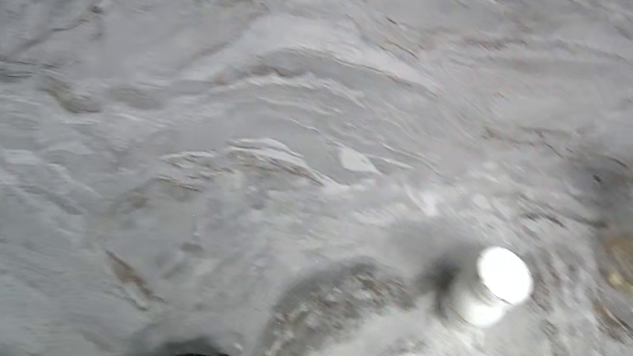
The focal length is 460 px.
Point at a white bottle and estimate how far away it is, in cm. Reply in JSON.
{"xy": [492, 284], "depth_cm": 26.3}
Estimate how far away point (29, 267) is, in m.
0.299
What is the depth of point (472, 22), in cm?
51.0
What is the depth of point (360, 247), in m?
0.343
